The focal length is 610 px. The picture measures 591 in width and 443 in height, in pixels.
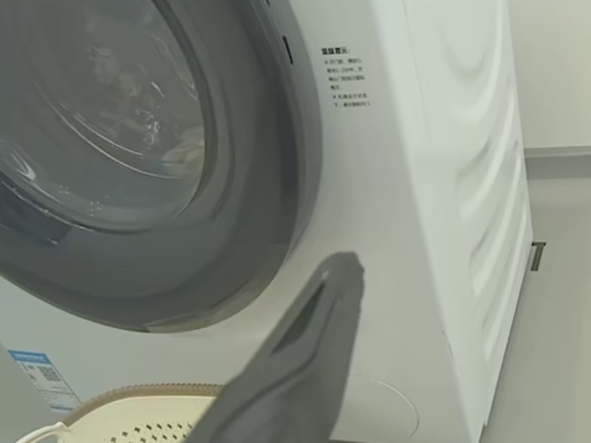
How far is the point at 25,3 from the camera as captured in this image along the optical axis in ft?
2.105

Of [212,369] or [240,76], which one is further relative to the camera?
[212,369]

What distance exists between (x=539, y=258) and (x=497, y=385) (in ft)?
0.921

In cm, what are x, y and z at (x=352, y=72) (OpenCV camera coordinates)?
(4.1, -11.0, 45.9)

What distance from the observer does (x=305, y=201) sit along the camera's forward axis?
0.510 meters

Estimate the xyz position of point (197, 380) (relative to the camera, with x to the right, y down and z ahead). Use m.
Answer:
(-0.103, 0.179, 0.768)

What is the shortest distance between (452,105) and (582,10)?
1.839 feet

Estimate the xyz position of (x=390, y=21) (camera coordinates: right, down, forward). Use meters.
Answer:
(0.066, -0.145, 0.442)

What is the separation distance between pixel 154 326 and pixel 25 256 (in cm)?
15.1

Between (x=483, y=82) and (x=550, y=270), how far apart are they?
397 millimetres

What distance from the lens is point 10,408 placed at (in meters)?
1.066

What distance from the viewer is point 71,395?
2.983 ft

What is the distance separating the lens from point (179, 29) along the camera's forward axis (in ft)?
1.625

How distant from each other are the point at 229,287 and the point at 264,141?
0.158 meters

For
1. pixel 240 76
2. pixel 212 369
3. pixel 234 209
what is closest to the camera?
pixel 240 76

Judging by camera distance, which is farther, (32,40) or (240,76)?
(32,40)

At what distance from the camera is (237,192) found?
542mm

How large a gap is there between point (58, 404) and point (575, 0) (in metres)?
0.973

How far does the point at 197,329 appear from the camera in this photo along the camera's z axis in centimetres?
71.5

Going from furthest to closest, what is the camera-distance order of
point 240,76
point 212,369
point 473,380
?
point 212,369
point 473,380
point 240,76

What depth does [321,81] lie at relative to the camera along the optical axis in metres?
0.477

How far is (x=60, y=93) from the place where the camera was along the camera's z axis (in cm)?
71.6
